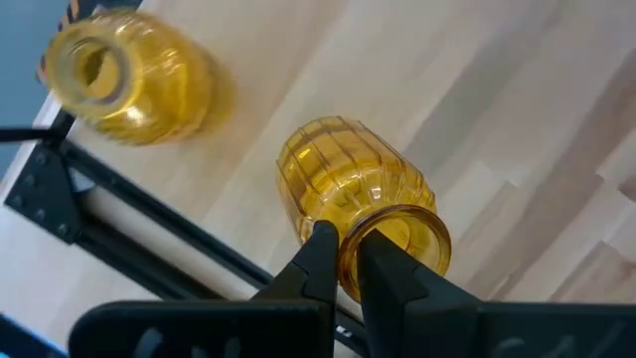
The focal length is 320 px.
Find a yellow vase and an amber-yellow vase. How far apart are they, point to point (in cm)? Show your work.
Yellow vase: at (133, 76), depth ≈ 12.7 cm
Amber-yellow vase: at (350, 184), depth ≈ 10.9 cm
Offset across the image ≈ 9.5 cm
Depth offset = 12.7 − 10.9 = 1.8 cm
Total distance = √(offset across the image² + depth offset²) = √(9.5² + 1.8²) = 9.7 cm
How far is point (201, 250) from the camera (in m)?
0.263
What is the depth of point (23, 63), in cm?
25.4
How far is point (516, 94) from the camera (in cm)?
25.7
